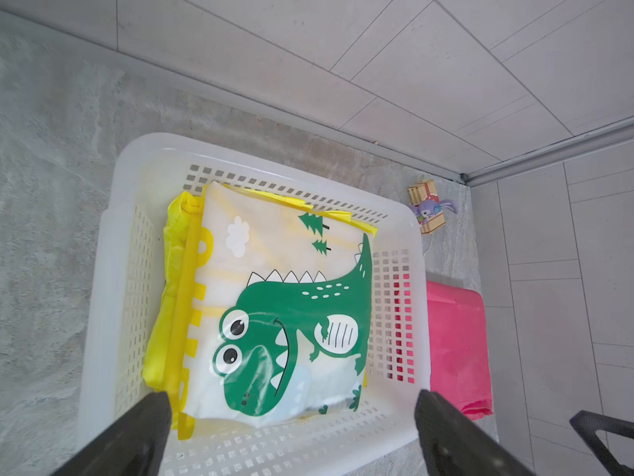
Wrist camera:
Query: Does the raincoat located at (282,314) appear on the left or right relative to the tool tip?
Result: left
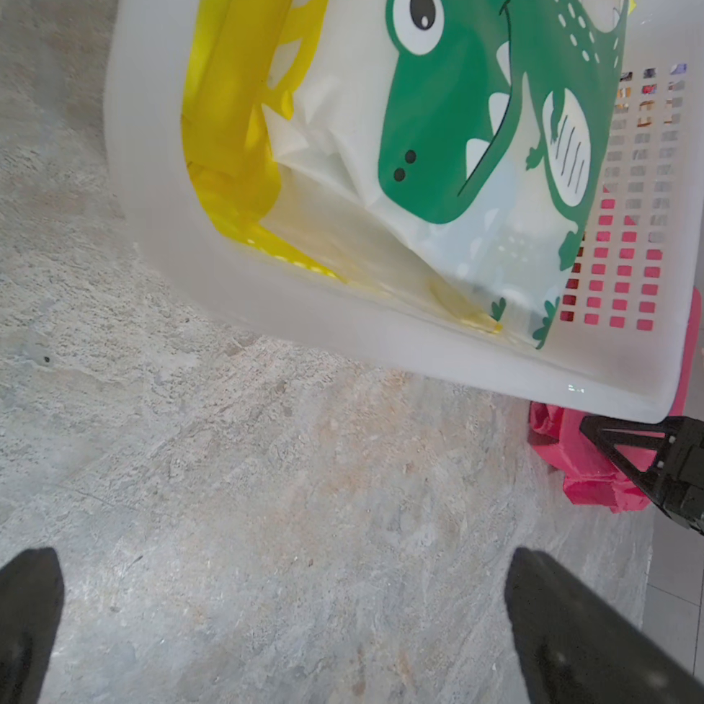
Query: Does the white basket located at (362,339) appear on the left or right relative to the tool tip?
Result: right
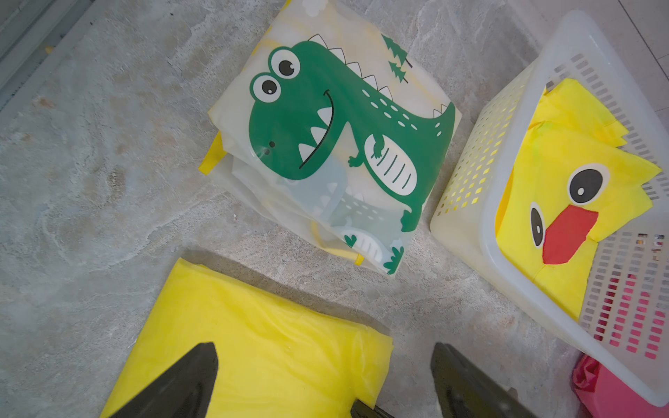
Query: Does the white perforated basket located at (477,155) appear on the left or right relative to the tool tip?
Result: right
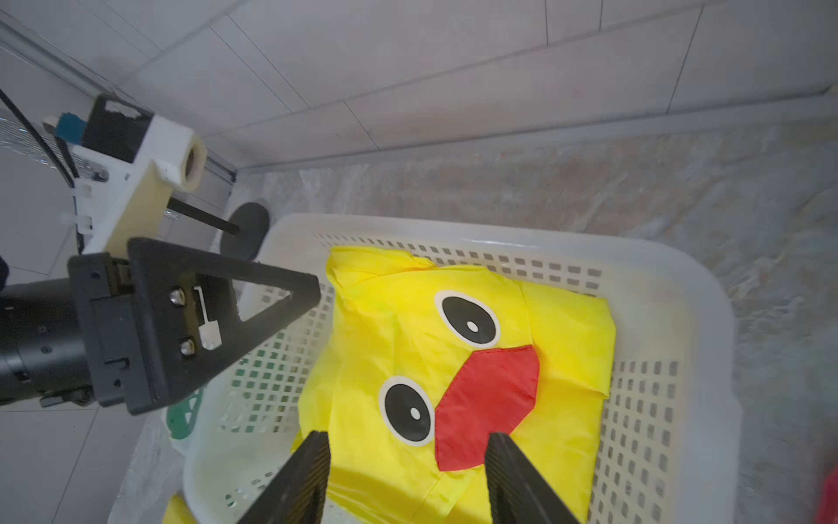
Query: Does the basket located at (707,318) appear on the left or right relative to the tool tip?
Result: right
